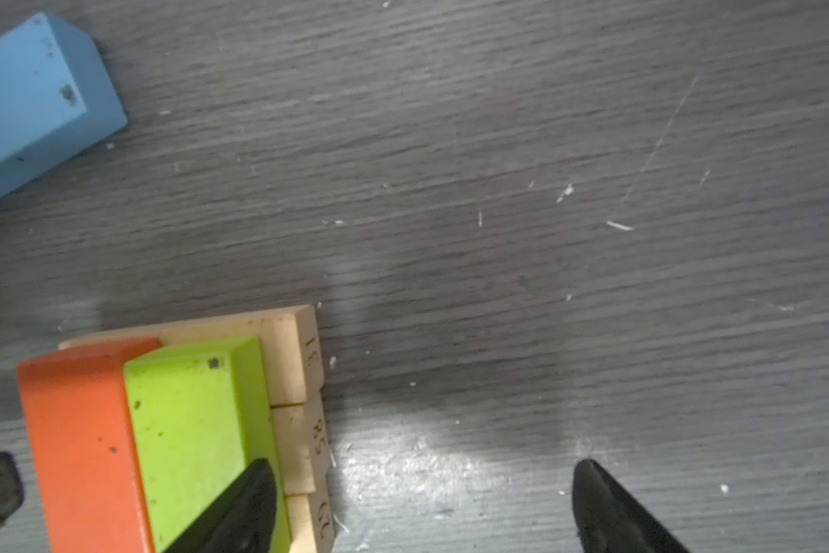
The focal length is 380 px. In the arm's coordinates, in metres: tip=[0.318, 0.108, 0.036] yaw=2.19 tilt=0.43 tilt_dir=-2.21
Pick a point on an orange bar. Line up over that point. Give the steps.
Orange bar: at (73, 395)
Where the gripper would land: (437, 425)
Gap right in the picture ≈ -0.091 m
Gap up in the picture ≈ 0.017 m
Picture right, in the arm's axes = (cos(yaw), sin(yaw)) = (cos(2.19), sin(2.19)) = (-0.580, 0.814)
Picture up, in the arm's axes = (-sin(yaw), cos(yaw)) = (-0.814, -0.580)
Move = gap right × picture right + gap up × picture up = -0.091 × (-0.580, 0.814) + 0.017 × (-0.814, -0.580) = (0.039, -0.084) m
Goal = tip + move = (0.318, 0.108) + (0.039, -0.084) = (0.357, 0.024) m
Distance to move = √(0.039² + (-0.084)²) = 0.093 m
Lined up to begin with (within 0.02 m)? 0.093 ≥ 0.02, so no
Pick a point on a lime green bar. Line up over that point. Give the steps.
Lime green bar: at (197, 388)
Where the gripper would land: (437, 425)
Gap right in the picture ≈ -0.055 m
Gap up in the picture ≈ 0.021 m
Picture right, in the arm's axes = (cos(yaw), sin(yaw)) = (cos(2.19), sin(2.19)) = (-0.580, 0.814)
Picture up, in the arm's axes = (-sin(yaw), cos(yaw)) = (-0.814, -0.580)
Move = gap right × picture right + gap up × picture up = -0.055 × (-0.580, 0.814) + 0.021 × (-0.814, -0.580) = (0.015, -0.057) m
Goal = tip + move = (0.318, 0.108) + (0.015, -0.057) = (0.333, 0.051) m
Distance to move = √(0.015² + (-0.057)²) = 0.059 m
Lined up to begin with (within 0.02 m)? 0.059 ≥ 0.02, so no
